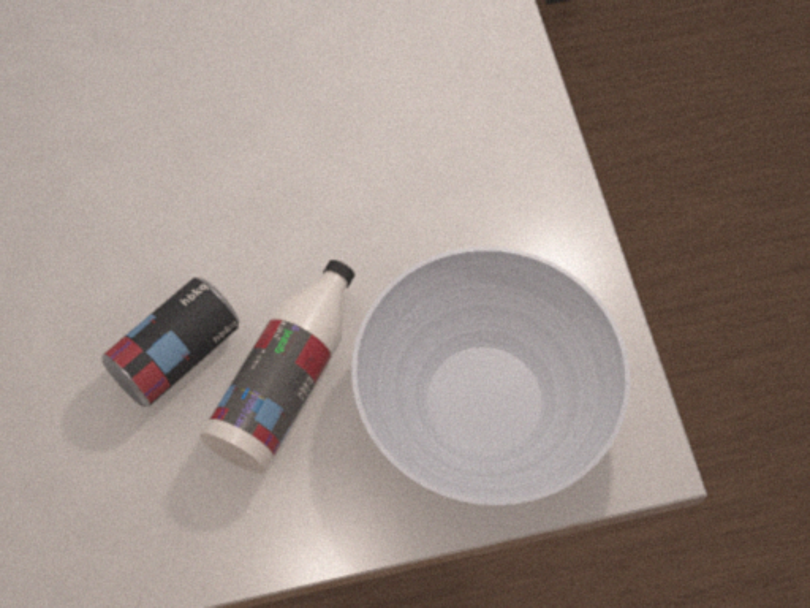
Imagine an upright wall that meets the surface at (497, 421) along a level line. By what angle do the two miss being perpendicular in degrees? 0°
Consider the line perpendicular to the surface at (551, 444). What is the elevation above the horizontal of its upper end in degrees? 48°
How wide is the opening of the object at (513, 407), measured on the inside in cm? 24.5 centimetres
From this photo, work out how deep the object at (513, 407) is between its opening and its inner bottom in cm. 7.6 centimetres
